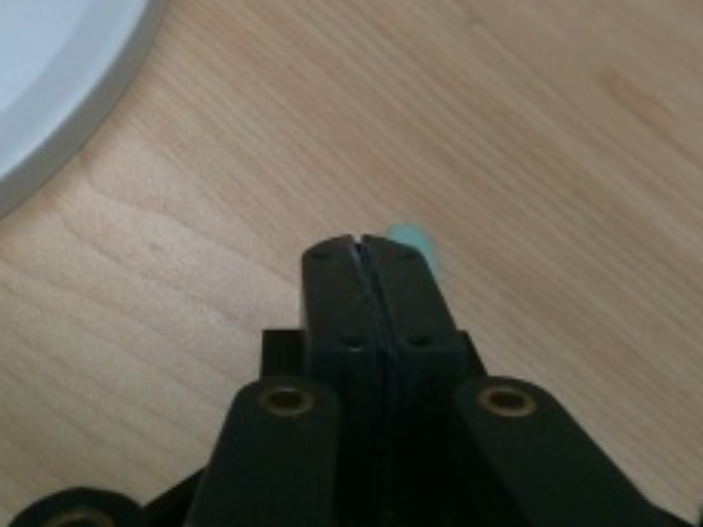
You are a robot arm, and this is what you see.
Can you estimate how far pixel [100, 260] is from pixel [516, 72] (inches)? Roughly is fine. Answer in JSON.
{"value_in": 4}
Can you estimate how far pixel [534, 41] is from pixel [38, 84] (inches)? Roughly is fine. Answer in JSON.
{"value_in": 5}
Can you estimate how far pixel [692, 285] is from pixel [90, 195] (inches)? Roughly is fine. Answer in JSON.
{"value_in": 5}
